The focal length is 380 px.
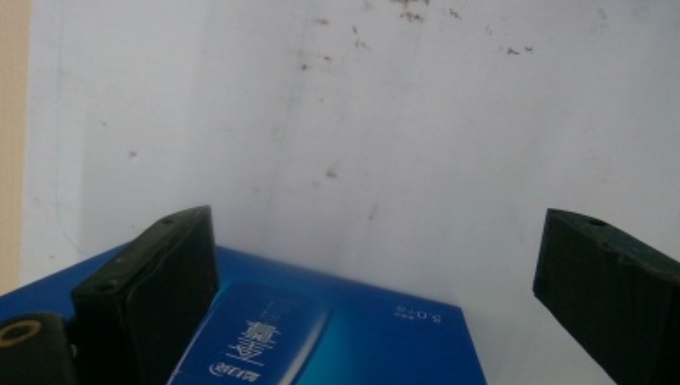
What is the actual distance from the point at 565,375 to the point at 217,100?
332 millimetres

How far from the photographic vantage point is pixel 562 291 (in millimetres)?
83

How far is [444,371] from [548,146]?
0.161 meters

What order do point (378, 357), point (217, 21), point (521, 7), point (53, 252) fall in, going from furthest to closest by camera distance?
1. point (53, 252)
2. point (217, 21)
3. point (521, 7)
4. point (378, 357)

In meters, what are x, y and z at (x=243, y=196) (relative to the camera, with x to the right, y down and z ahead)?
(-0.073, 0.003, 0.287)

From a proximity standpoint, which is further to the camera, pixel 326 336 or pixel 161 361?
pixel 326 336

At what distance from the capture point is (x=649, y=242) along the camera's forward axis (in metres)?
0.259

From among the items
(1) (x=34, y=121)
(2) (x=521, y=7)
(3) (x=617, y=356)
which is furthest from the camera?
(1) (x=34, y=121)

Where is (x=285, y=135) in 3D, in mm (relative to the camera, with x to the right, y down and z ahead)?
(-39, -41, 274)

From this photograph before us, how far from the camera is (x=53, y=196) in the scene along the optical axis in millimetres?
309

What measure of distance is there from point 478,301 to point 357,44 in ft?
0.668

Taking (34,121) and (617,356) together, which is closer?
(617,356)

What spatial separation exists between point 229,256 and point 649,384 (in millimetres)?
259

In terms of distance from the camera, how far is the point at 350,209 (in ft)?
0.915

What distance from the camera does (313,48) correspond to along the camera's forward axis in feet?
0.856

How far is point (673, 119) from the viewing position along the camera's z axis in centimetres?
24.4

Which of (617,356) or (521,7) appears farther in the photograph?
(521,7)

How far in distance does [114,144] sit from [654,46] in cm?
37.8

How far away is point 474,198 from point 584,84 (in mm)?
99

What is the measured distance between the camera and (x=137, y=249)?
0.243ft

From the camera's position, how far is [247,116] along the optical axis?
27.5 cm

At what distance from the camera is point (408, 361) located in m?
0.204

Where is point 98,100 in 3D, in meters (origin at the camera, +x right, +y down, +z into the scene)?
(-0.184, -0.070, 0.288)
